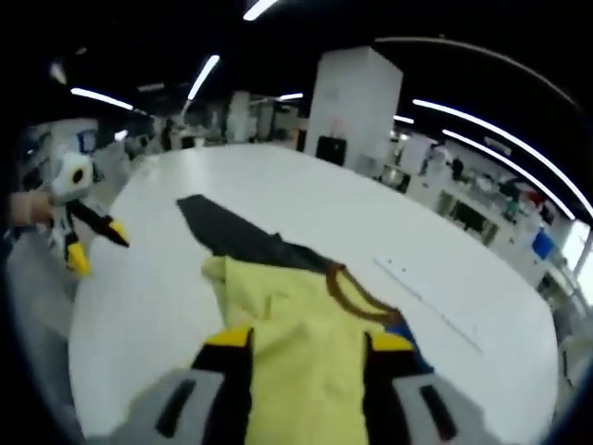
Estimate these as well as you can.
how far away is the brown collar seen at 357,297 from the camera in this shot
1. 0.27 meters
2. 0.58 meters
1

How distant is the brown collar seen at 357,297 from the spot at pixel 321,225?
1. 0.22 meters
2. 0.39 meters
1

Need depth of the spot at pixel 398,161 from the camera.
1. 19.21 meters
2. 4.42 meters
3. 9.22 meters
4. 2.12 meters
4

